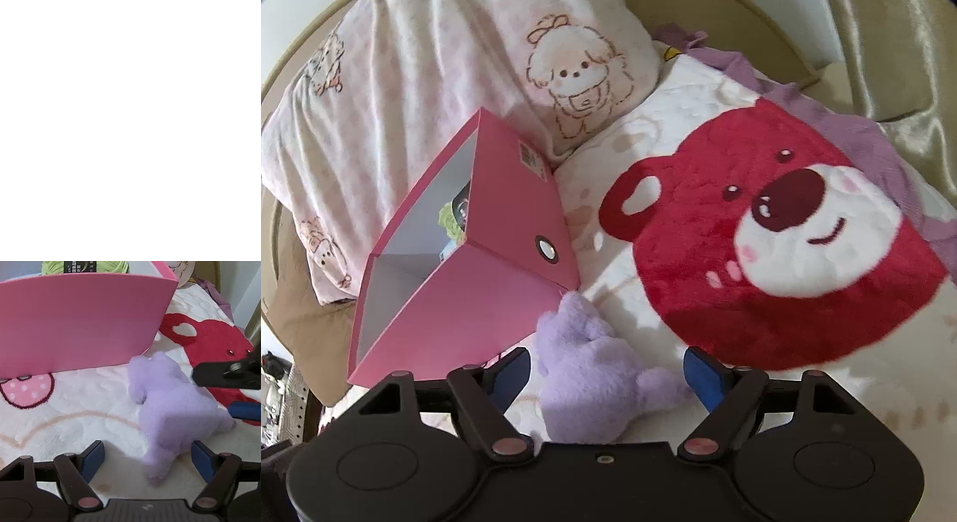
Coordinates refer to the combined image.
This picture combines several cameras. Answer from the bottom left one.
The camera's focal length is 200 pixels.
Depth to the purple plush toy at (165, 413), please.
161 millimeters
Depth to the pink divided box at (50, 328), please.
152 millimeters
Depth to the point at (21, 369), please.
176 millimeters
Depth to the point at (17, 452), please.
149 millimeters
